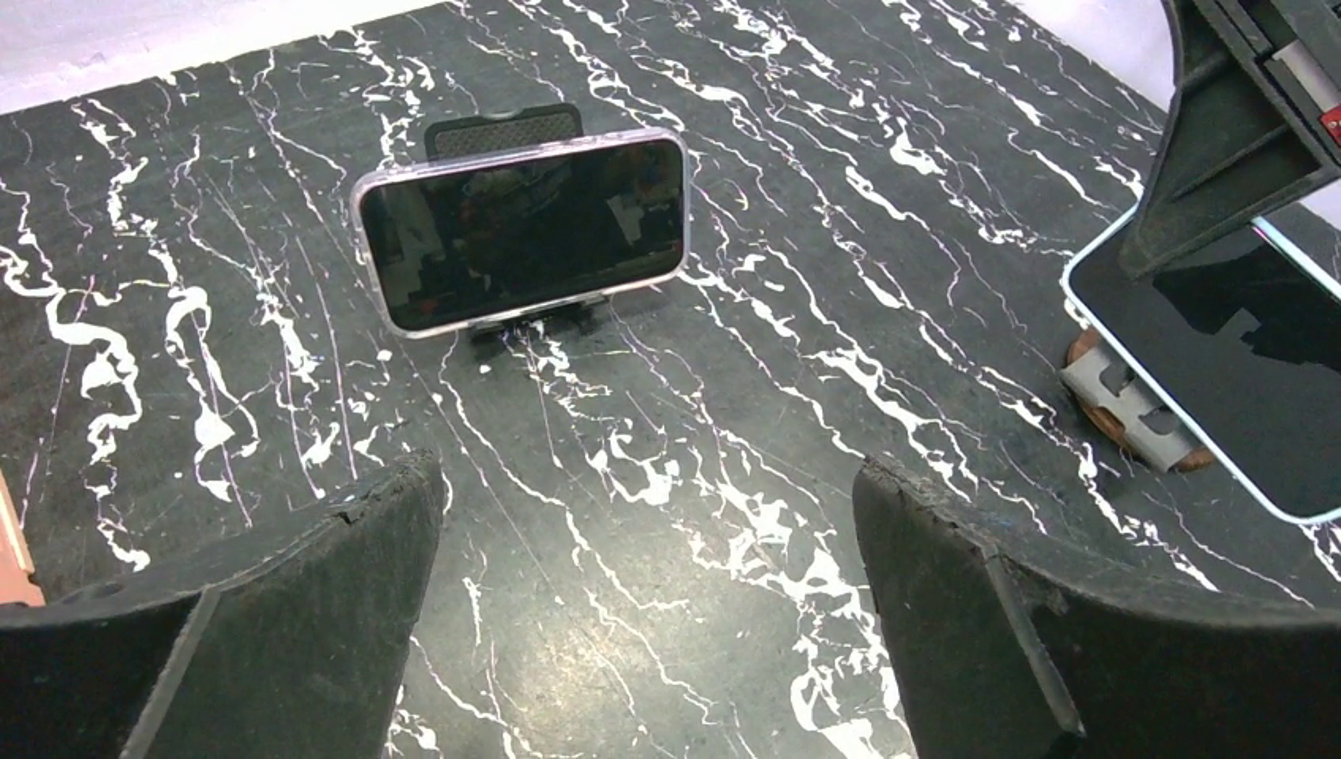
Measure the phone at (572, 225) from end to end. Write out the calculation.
True span: about 14.9 cm
Endpoints: (367, 259), (689, 207)
Span in the image = sqrt((689 - 367)^2 + (259 - 207)^2) = 326 px
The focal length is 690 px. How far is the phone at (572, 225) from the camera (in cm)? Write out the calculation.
Distance from the camera = focal length * true span / span in the image = 690 * 14.9 / 326 = 31.5 cm
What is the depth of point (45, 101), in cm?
38.9
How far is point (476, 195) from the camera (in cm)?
29.0
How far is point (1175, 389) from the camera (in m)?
0.315
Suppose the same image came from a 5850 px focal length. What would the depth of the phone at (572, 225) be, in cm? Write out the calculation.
Distance from the camera = focal length * true span / span in the image = 5850 * 14.9 / 326 = 267.4 cm
